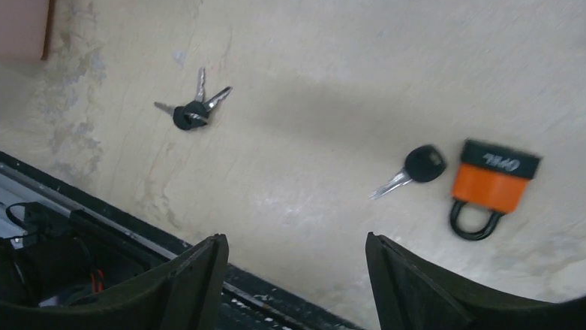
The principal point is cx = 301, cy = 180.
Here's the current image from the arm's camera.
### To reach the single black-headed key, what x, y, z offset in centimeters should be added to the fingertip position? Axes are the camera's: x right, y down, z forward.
[9.2, -3.8, 9.7]

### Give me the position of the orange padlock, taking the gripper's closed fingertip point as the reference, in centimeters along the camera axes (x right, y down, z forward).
[13.1, -2.4, 6.7]

